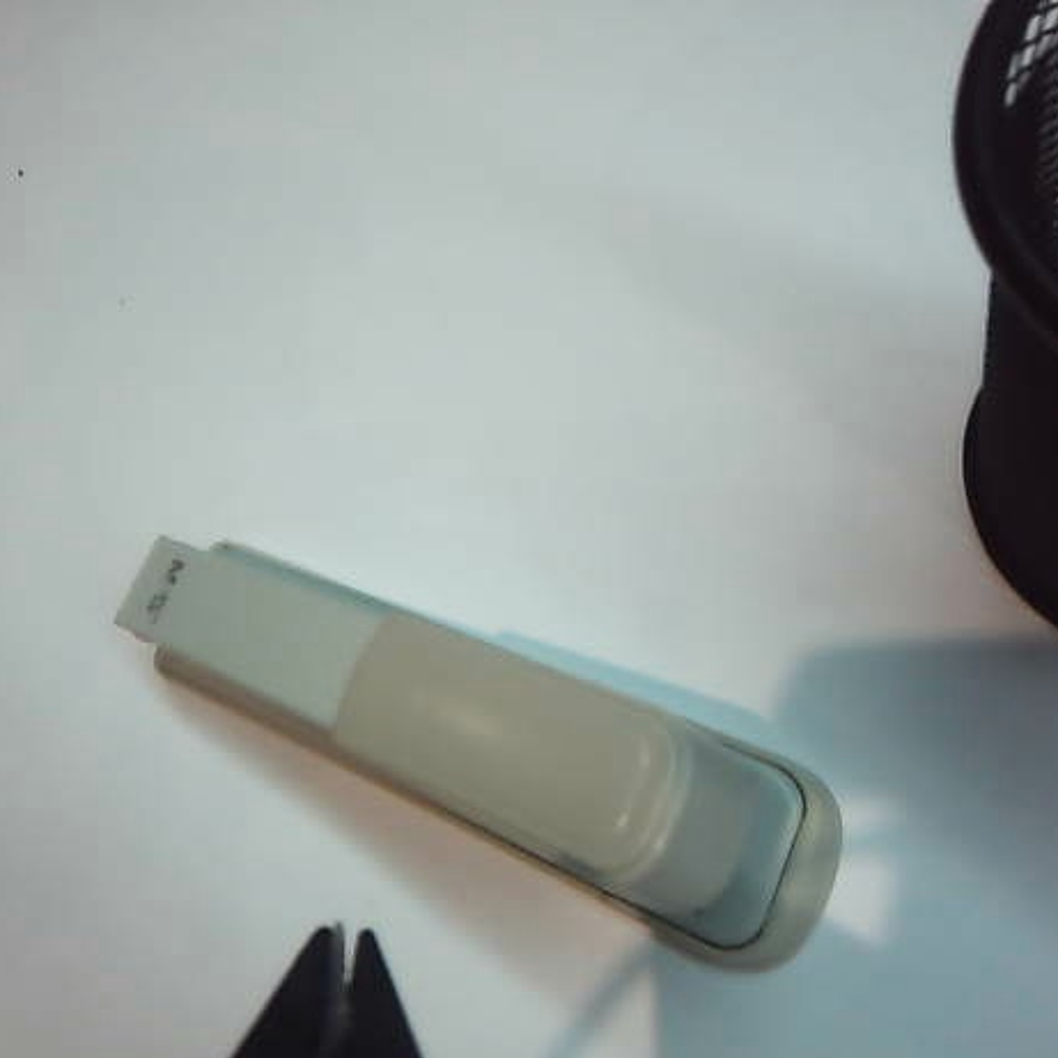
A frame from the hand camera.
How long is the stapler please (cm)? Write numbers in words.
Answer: sixteen centimetres
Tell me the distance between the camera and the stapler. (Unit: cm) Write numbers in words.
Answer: seventeen centimetres
